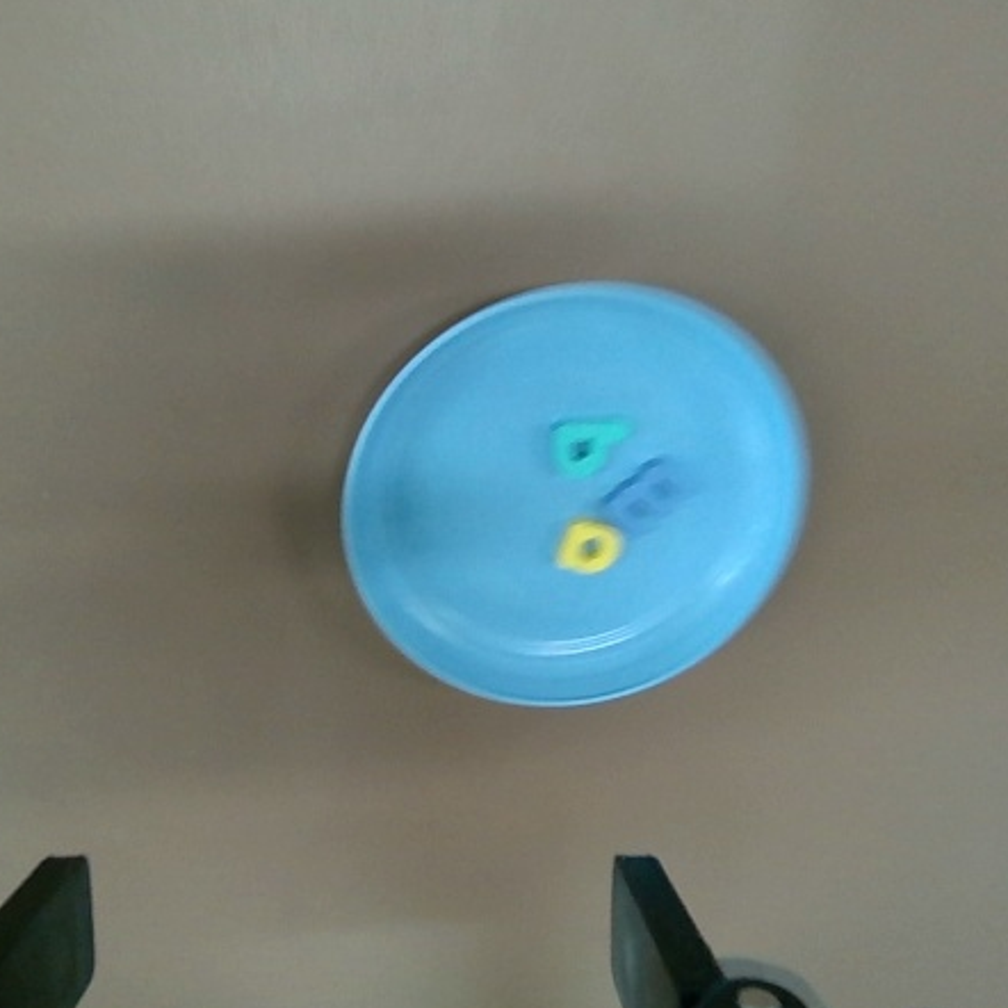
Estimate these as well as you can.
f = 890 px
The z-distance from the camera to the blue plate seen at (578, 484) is 39.1cm.
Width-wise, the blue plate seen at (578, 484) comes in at 19.8cm.
